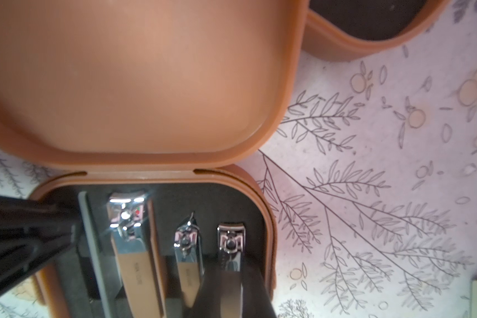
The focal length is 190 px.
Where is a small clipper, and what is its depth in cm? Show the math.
Position in the image: (188, 251)
Opposite edges: (176, 261), (201, 259)
Size in pixels = sqrt((201 - 176)^2 + (261 - 259)^2) = 25 px
Physical size: about 1.3 cm
Distance = focal length * physical size / size in pixels = 190 * 1.3 / 25 = 9.9 cm
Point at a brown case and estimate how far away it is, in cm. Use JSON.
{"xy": [125, 92], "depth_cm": 6.9}
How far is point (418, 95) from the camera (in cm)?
8.5
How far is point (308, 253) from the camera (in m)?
0.106
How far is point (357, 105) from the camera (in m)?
0.085
